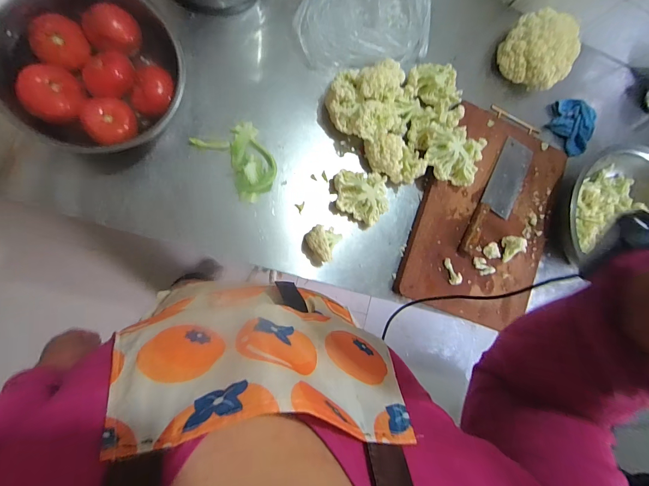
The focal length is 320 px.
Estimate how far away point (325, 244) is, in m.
0.630
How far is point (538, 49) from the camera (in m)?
0.708
